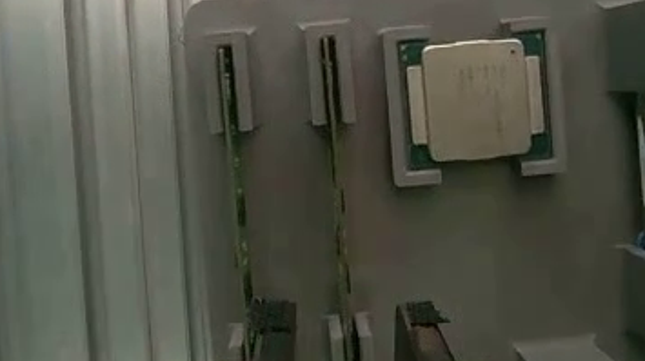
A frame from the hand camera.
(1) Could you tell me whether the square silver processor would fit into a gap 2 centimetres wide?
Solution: no
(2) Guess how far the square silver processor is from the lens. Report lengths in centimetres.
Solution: 26.0 centimetres
